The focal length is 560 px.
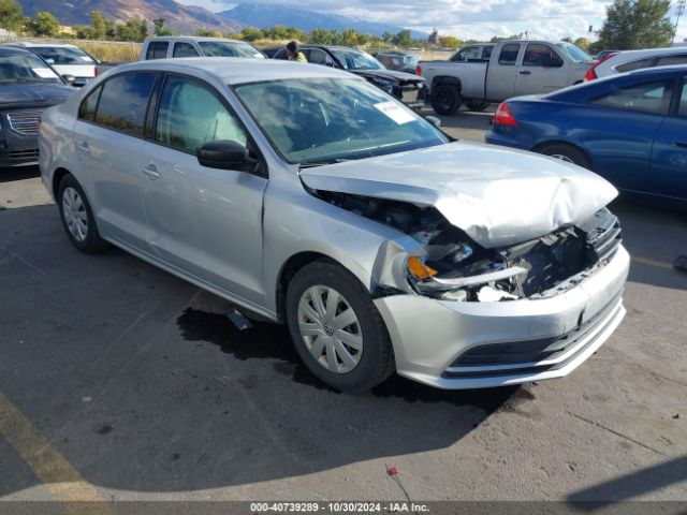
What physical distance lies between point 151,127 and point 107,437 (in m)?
2.21

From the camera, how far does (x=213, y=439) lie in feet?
8.98

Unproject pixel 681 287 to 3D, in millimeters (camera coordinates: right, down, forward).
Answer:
(2704, 236, 4465)

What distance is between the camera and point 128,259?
5008 mm

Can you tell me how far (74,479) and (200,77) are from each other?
8.20 ft

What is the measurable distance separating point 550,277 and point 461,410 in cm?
85

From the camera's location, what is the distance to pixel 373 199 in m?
2.91

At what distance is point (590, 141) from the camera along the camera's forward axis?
602 centimetres

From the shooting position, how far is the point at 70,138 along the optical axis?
4773 mm

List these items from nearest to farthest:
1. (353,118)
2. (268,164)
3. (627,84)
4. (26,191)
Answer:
(268,164), (353,118), (627,84), (26,191)

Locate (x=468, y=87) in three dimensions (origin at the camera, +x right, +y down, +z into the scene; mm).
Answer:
(3218, -4378, 14344)

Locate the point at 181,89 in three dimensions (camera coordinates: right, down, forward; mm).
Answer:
(-1113, -1158, 3842)

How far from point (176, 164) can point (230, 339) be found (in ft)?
3.97

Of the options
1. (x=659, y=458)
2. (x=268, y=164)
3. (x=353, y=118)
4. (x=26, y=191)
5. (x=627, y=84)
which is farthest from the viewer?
(x=26, y=191)

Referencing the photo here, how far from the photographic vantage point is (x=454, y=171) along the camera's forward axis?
312 cm

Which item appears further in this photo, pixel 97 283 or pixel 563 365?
pixel 97 283

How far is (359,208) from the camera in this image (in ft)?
9.70

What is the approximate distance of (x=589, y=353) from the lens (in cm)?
291

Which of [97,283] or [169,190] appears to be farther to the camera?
[97,283]

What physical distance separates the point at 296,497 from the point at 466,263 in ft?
4.41

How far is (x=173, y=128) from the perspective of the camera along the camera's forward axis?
152 inches

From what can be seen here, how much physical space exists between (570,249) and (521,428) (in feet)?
3.36

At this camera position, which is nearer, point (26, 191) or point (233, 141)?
point (233, 141)
